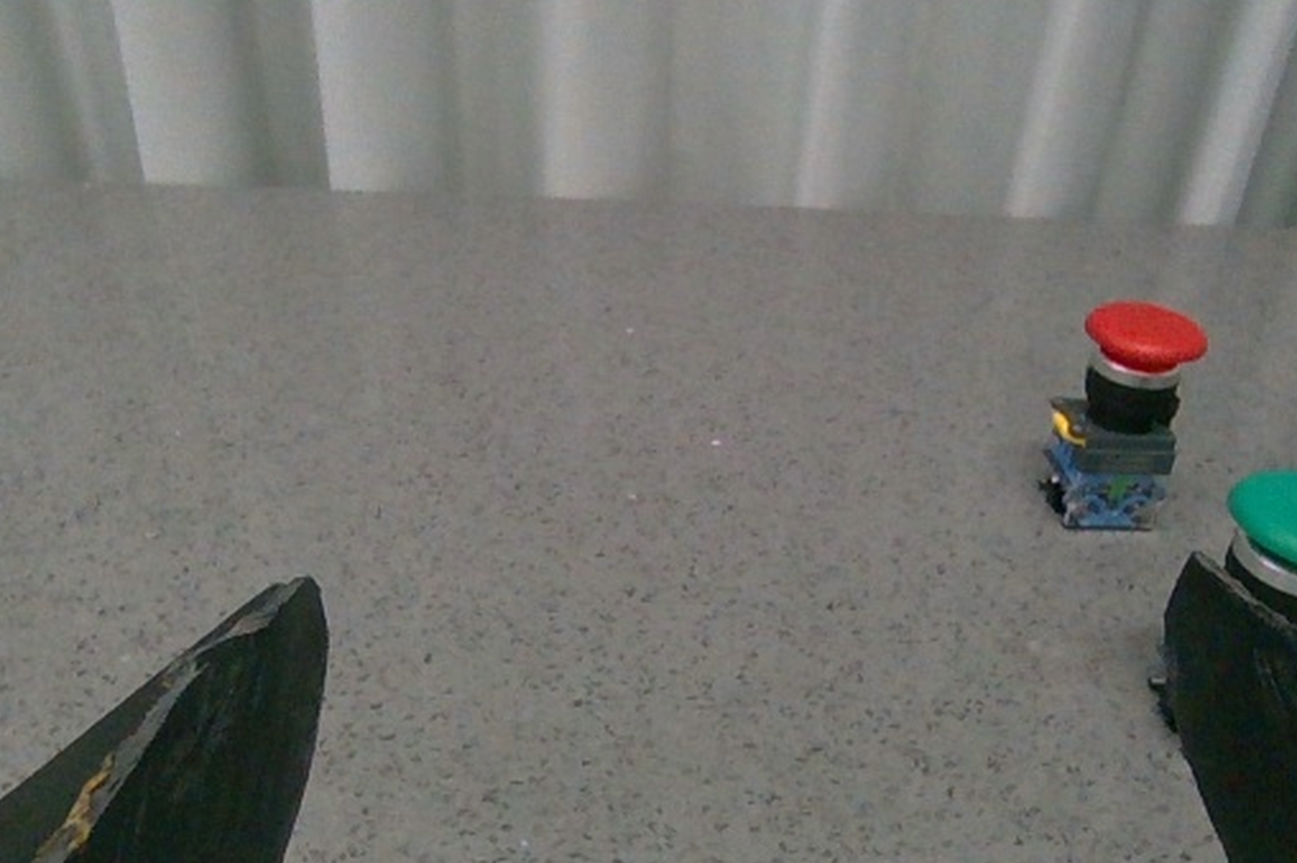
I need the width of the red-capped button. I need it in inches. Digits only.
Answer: 1.4
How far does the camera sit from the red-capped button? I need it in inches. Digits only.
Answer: 13.2
